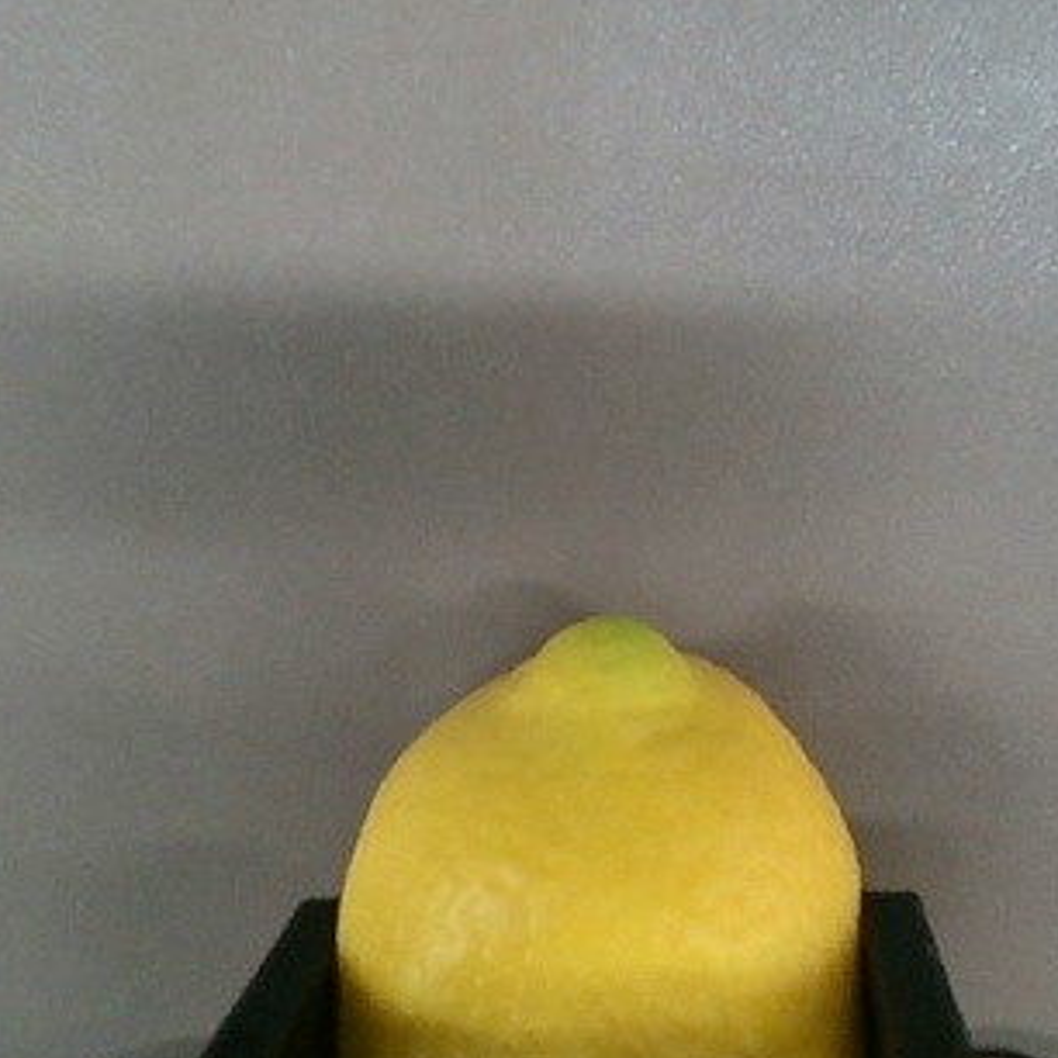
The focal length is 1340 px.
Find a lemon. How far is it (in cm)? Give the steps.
Pixel: (599, 886)
Edges: (340, 962), (855, 953)
Apparent span = √((855 - 340)² + (962 - 953)²) = 515 px
Physical span ≈ 5.5 cm
Distance from the camera = focal length · physical span / apparent span = 1340 · 5.5 / 515 = 14.3 cm
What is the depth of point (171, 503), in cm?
18.2
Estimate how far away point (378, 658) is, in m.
0.18
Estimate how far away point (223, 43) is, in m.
0.17
